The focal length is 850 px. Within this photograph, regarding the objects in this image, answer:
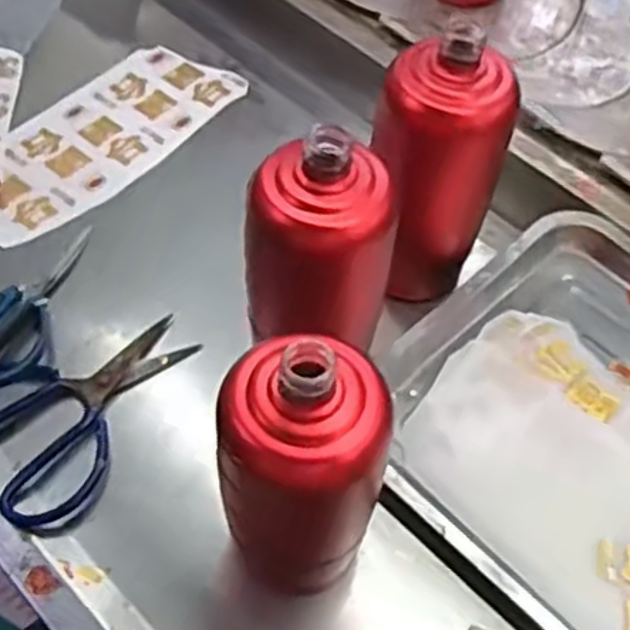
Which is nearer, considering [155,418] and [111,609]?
[111,609]

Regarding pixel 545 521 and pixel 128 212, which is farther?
pixel 128 212

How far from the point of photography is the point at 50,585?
0.482m

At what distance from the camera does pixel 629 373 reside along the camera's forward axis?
58.0 centimetres

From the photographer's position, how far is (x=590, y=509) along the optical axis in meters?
0.521

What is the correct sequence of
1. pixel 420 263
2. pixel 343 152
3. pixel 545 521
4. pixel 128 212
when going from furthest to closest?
pixel 128 212, pixel 420 263, pixel 545 521, pixel 343 152

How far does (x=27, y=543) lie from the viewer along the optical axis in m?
0.500

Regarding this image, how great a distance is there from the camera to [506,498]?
1.727ft

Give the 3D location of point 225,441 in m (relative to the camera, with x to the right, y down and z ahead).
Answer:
(-0.042, 0.060, 0.390)

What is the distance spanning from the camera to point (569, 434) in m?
0.551

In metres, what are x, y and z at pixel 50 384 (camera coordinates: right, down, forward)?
(-0.179, 0.048, 0.562)

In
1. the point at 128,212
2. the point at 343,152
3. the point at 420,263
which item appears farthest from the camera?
the point at 128,212

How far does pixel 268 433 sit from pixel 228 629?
0.170 meters

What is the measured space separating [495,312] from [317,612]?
24.2 centimetres

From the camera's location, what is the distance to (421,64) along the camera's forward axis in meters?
0.520

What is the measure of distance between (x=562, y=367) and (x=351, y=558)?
0.649 feet

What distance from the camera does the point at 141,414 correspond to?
1.859 ft

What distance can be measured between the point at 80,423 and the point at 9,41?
42.7 centimetres

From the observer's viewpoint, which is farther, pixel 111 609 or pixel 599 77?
pixel 599 77

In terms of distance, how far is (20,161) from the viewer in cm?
70.1

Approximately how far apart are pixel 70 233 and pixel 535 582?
1.372ft

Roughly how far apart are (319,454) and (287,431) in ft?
0.056

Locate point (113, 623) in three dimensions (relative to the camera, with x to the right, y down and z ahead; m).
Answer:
(-0.118, 0.180, 0.471)
